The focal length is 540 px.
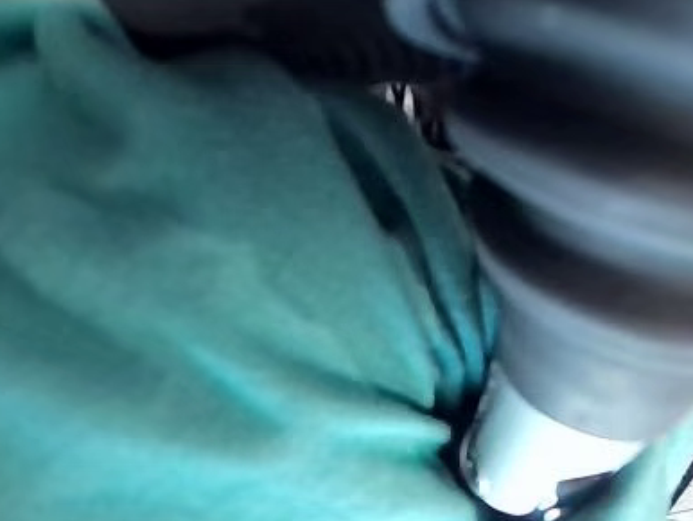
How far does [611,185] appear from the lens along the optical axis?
0.052 meters

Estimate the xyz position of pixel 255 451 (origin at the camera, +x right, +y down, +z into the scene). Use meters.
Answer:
(-0.010, 0.021, 0.059)

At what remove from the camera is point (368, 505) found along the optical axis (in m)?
0.062

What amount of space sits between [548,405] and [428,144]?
0.131 ft

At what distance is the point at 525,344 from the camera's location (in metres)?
0.061

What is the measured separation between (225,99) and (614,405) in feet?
0.189

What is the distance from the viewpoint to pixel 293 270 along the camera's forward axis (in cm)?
6.2

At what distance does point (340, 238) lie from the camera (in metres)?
0.063

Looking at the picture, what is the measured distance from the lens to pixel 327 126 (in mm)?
67

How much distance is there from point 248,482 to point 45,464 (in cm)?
2.0

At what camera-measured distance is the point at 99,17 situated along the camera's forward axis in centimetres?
6.8

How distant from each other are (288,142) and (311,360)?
0.082 feet

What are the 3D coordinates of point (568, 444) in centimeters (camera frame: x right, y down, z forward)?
(3.0, 2.5, 6.7)

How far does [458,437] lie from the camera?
7.3 cm

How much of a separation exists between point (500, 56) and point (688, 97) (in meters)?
0.019

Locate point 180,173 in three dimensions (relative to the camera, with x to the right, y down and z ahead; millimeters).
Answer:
(-18, -9, 63)

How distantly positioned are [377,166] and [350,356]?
2.5 centimetres

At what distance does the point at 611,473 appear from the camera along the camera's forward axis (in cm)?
7.6
